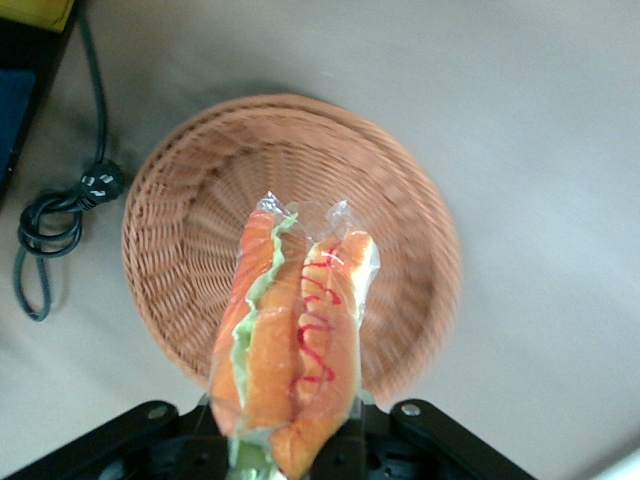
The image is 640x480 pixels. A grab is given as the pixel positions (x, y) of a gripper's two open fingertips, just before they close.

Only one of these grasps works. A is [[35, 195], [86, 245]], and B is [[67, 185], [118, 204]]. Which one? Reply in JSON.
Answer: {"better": "A", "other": "slips"}

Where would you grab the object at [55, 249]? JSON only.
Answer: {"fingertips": [[56, 174], [116, 221]]}

